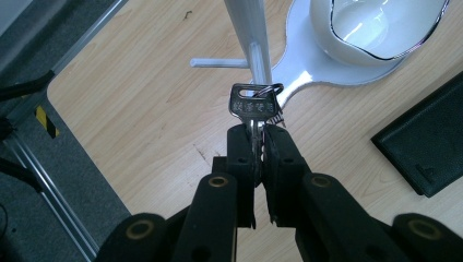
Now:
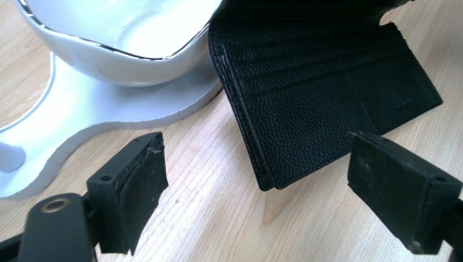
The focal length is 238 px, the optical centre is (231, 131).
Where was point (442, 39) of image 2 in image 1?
out of view
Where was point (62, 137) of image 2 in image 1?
[294, 85]
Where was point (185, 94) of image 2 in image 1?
[372, 71]
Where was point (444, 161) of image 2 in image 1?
out of view
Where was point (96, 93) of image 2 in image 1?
[314, 60]
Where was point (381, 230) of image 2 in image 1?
out of view
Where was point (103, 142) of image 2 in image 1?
[312, 91]
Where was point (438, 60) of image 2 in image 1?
out of view
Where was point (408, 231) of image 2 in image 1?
on the gripper
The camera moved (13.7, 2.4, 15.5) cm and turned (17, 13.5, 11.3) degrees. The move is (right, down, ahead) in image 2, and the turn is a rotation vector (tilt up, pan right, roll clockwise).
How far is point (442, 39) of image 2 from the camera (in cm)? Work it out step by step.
Match in image 1: out of view, so can't triangulate
Estimated depth: about 23.4 cm
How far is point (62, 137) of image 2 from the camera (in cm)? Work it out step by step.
Match in image 1: (294, 85)
Lens distortion: small
With the camera's turn undone = (294, 85) rotated by (-17, -13.5, -11.3) degrees = (233, 151)
Shift in x = 233 - 62 = 171 px
Pixels from centre = 233 - 231 = 2 px
Depth = (focal length * move right - pixels from centre * move ahead) / shift = (238 * 13.7 - 2 * 15.5) / 171 = (3260.6 - 31) / 171 = 3229.6 / 171 = 18.9 cm
